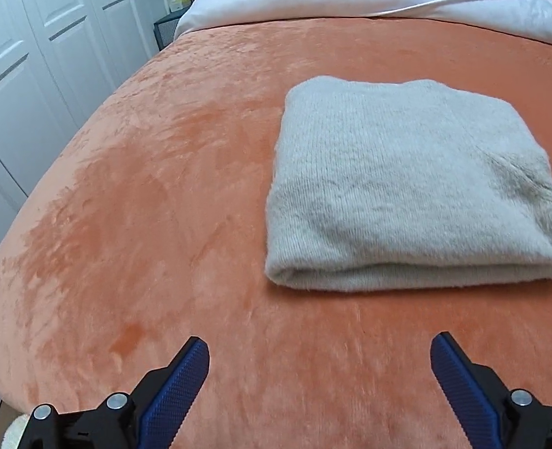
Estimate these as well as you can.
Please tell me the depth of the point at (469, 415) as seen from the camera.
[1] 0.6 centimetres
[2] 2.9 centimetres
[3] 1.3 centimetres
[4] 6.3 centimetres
4
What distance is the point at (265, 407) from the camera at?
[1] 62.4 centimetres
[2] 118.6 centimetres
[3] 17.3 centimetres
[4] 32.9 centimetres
3
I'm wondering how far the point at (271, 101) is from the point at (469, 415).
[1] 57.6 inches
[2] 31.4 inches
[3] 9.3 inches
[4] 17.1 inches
4
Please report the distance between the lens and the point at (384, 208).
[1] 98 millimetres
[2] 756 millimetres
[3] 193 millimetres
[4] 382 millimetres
3
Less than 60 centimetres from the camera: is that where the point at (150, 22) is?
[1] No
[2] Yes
1
